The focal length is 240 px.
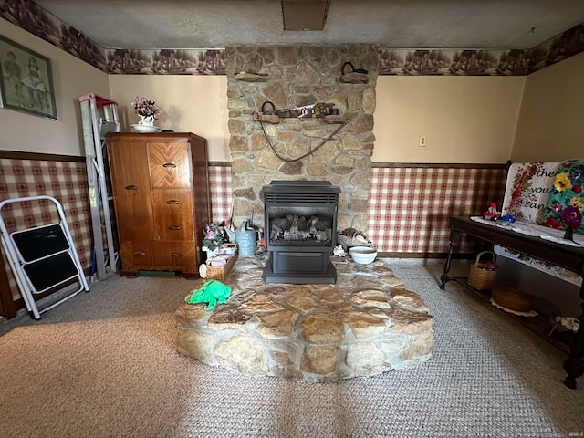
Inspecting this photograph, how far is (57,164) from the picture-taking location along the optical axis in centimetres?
212

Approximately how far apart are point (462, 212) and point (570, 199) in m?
1.13

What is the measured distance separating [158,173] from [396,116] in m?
2.59

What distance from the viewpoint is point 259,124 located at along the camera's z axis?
8.34ft

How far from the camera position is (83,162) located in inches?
93.8

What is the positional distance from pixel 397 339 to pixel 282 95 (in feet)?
7.84

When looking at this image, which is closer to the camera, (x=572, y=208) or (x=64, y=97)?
(x=572, y=208)

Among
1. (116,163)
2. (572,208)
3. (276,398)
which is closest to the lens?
(276,398)

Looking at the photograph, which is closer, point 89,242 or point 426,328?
point 426,328

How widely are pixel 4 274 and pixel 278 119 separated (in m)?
2.55

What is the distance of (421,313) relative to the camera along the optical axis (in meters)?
1.51

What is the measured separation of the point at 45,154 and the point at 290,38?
2396 millimetres

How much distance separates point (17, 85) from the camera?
1.81 metres

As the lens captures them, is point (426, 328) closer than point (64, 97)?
Yes

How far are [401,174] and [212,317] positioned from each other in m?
2.47

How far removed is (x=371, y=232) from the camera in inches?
116

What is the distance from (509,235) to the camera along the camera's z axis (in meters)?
1.72

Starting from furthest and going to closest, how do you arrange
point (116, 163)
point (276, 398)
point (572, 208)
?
point (116, 163) → point (572, 208) → point (276, 398)

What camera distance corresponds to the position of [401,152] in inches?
108

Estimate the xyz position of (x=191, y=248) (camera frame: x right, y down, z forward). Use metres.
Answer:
(-1.05, 0.31, 2.49)

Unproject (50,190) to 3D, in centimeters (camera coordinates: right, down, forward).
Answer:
(-209, -25, 208)

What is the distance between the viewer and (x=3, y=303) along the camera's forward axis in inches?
69.6

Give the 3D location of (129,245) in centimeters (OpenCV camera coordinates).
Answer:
(-170, 28, 251)
